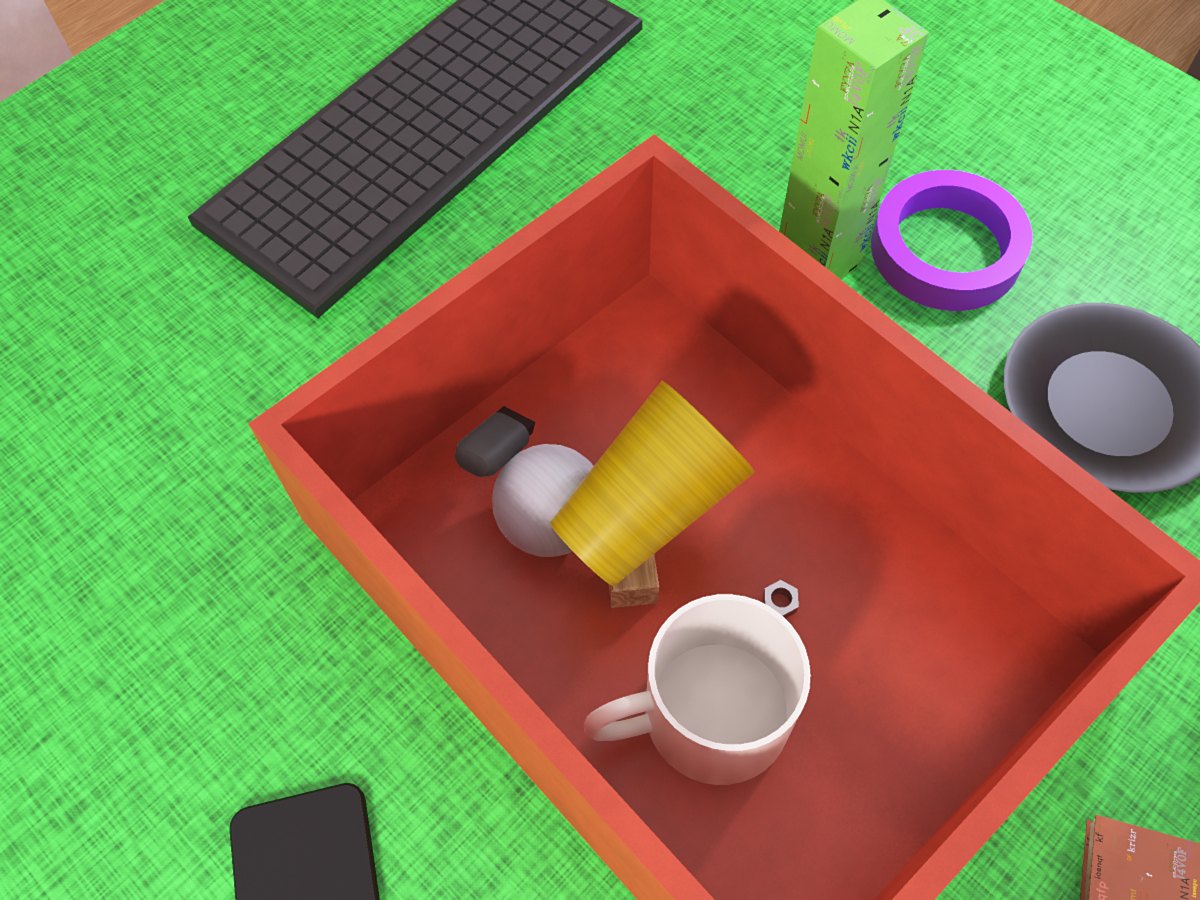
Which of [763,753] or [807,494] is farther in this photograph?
[807,494]

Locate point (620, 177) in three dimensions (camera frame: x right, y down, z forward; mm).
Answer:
(12, -163, 695)

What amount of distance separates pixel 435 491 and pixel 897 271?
0.343 meters

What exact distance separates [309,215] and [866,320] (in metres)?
0.404

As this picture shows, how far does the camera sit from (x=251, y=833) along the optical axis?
624 millimetres

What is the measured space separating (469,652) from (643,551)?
0.380ft

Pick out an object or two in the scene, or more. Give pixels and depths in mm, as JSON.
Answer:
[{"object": "ball", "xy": [537, 496], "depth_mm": 653}, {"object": "box", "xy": [850, 130], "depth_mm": 664}]

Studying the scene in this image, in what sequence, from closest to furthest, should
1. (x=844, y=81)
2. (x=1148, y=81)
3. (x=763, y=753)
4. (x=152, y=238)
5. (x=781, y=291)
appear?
(x=763, y=753) → (x=844, y=81) → (x=781, y=291) → (x=152, y=238) → (x=1148, y=81)

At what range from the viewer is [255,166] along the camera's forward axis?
2.768 ft

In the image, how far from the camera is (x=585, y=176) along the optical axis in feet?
2.798

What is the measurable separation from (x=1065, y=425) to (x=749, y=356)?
0.675 feet

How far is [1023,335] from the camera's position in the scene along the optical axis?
762 mm

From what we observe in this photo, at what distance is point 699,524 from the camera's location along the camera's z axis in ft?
2.340

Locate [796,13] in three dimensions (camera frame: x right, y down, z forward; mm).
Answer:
(158, -351, 932)

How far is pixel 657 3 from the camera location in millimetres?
940

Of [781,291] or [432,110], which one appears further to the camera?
[432,110]

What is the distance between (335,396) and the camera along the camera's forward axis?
635mm

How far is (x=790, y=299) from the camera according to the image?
0.686m
